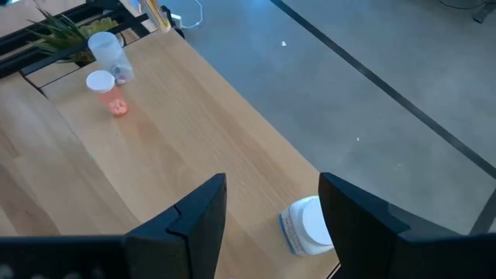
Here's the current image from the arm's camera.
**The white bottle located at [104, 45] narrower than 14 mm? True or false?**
false

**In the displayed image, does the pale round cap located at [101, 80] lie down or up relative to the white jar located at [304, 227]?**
up

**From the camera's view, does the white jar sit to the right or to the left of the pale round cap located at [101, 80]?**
right

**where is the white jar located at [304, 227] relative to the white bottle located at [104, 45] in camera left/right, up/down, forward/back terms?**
214 mm to the right, 182 mm down, 79 mm back

